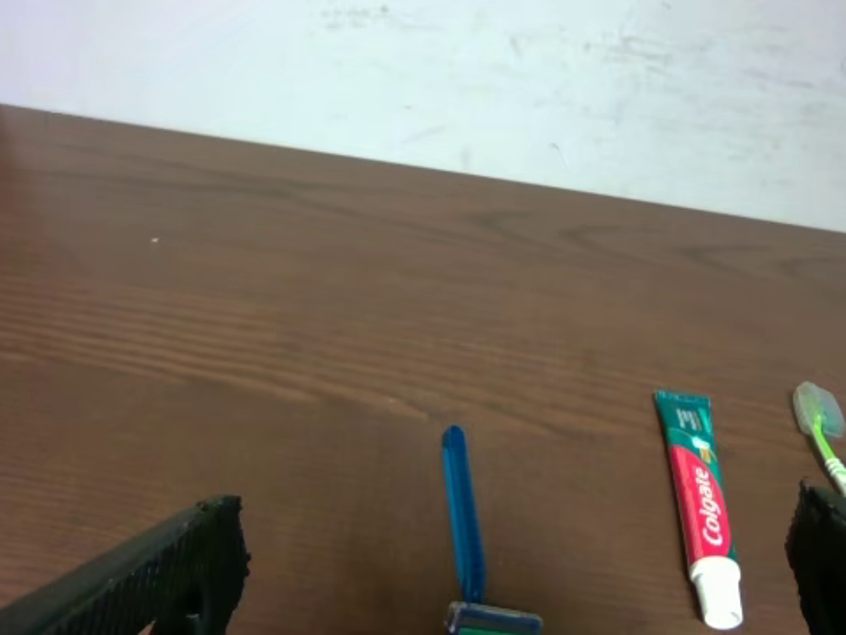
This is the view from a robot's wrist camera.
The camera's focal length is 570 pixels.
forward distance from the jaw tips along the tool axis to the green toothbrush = 21.4 centimetres
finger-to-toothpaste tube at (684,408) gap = 26.8 centimetres
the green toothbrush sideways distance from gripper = right 19.3 centimetres
